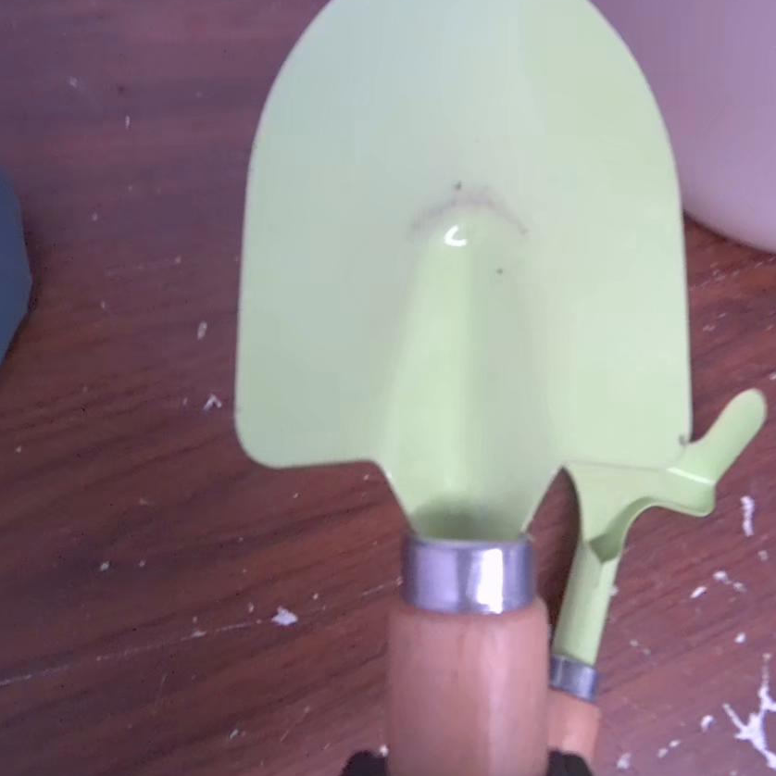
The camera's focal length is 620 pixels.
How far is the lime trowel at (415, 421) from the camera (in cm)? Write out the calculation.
Actual size ~ 7.5 cm
Edges: (236, 421), (689, 421)
Size in pixels = 689 - 236 = 453 px
Distance = focal length * actual size / size in pixels = 620 * 7.5 / 453 = 10.3 cm
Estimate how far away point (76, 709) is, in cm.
17.1
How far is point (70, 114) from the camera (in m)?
0.214
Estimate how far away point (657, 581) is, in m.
0.208
